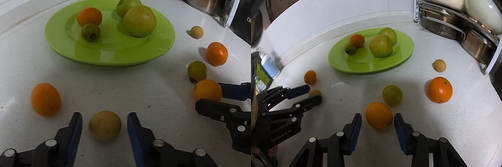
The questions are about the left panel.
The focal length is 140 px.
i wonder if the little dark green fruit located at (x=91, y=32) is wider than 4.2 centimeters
No.
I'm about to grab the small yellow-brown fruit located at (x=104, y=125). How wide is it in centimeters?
2.9 centimeters.
